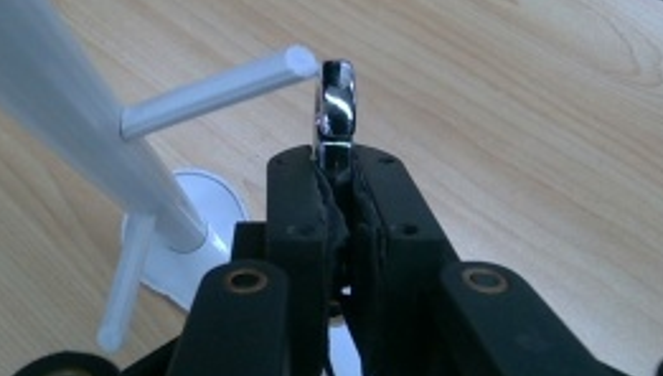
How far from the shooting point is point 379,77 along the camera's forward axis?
28.5 centimetres

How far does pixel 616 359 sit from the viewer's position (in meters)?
0.253

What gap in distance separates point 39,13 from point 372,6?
23.5cm

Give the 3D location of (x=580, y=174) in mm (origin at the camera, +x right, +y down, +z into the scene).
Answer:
(118, -7, 275)

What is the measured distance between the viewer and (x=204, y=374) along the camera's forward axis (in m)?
0.056

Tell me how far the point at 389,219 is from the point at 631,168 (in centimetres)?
23.6

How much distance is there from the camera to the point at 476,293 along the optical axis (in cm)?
7.1

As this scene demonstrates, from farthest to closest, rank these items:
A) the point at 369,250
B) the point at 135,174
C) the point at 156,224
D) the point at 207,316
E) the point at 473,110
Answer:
the point at 473,110 → the point at 156,224 → the point at 135,174 → the point at 369,250 → the point at 207,316

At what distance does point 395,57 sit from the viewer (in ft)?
0.946

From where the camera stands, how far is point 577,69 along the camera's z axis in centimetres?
29.0

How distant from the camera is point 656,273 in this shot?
264mm

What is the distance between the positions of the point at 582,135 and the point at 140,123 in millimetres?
229

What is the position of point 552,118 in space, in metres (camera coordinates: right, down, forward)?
(0.109, -0.035, 0.282)

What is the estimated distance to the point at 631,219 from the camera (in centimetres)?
27.0

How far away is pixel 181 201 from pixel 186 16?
14.0 cm

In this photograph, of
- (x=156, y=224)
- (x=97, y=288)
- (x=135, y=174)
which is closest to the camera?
(x=135, y=174)

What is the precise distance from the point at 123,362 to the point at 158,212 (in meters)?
0.100

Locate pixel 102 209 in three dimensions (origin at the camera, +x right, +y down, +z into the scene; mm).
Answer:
(-111, 11, 261)

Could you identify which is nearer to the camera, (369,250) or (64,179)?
(369,250)

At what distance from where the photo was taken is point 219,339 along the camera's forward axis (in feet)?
0.201

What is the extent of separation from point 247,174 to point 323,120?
16.8 cm

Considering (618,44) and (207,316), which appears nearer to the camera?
(207,316)

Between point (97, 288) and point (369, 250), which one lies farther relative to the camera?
point (97, 288)
